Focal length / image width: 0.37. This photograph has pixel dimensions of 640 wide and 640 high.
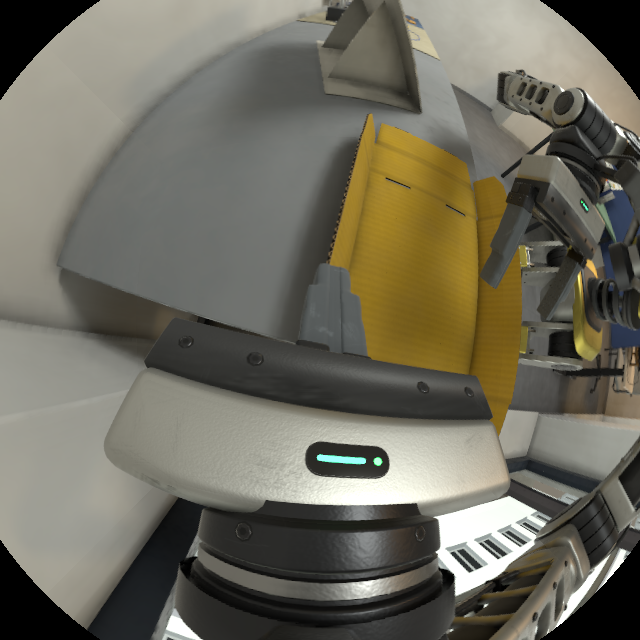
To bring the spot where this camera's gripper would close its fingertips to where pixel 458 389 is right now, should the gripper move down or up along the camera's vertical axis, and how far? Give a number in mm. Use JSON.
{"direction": "down", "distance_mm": 50}

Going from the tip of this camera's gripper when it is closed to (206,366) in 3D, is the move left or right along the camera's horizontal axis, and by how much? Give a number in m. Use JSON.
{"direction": "left", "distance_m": 0.036}

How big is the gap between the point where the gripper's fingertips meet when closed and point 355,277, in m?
0.090

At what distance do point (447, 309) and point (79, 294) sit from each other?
0.586 meters

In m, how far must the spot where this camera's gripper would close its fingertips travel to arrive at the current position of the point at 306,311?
0.055

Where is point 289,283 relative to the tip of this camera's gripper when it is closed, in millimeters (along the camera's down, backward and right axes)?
(-9, -77, -37)

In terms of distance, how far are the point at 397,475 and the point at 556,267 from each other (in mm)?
717

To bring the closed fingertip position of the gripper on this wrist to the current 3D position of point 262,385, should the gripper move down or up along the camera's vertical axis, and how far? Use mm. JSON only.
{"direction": "down", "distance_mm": 43}

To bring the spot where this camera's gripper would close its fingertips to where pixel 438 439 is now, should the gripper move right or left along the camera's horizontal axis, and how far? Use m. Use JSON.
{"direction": "right", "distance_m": 0.025}

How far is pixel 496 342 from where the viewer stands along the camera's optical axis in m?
0.221

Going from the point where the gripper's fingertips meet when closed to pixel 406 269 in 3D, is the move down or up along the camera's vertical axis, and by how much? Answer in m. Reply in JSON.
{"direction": "up", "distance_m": 0.029}

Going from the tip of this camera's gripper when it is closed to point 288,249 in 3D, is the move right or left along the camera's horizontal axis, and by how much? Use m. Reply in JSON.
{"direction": "left", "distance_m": 0.039}

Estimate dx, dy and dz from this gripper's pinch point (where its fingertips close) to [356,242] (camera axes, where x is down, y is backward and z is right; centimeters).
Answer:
(-5.6, -8.9, 3.2)

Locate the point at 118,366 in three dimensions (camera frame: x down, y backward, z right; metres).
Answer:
(0.063, -0.229, -0.273)

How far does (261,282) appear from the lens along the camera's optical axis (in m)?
0.223

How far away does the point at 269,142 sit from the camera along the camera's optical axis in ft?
0.808

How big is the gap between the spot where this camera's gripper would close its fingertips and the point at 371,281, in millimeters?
98

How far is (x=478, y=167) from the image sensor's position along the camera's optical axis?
1.363 meters

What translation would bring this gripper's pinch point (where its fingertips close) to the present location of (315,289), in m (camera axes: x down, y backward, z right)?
(0.012, 0.034, -0.009)

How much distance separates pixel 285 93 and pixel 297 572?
499 mm
